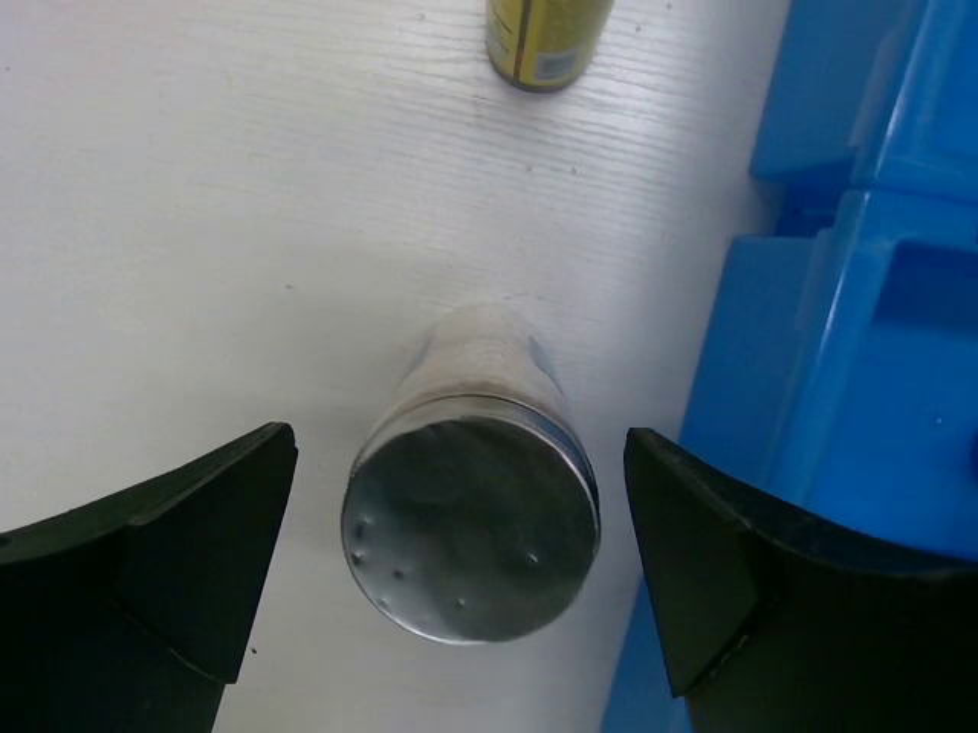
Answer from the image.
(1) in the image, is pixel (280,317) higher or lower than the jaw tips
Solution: higher
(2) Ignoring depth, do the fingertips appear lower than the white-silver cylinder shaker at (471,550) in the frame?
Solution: no
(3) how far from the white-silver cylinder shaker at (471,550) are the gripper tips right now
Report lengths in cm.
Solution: 3.0 centimetres
